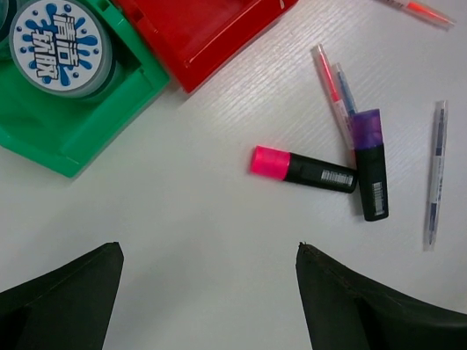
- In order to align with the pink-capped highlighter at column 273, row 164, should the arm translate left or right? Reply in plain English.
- Right, judging by the image.
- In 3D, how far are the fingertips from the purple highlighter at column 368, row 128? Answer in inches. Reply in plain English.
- About 9.1 inches.
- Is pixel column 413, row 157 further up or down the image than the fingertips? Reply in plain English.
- Pixel column 413, row 157 is further up in the image.
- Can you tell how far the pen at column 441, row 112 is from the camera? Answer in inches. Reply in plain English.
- The pen at column 441, row 112 sits about 13.3 inches away.
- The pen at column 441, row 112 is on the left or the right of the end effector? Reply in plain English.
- Right, judging by the image.
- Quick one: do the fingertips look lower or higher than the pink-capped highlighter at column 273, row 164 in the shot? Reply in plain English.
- In the shot, the fingertips appear lower than the pink-capped highlighter at column 273, row 164.
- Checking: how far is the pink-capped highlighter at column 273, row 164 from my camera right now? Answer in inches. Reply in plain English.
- Roughly 12.5 inches from the viewpoint.
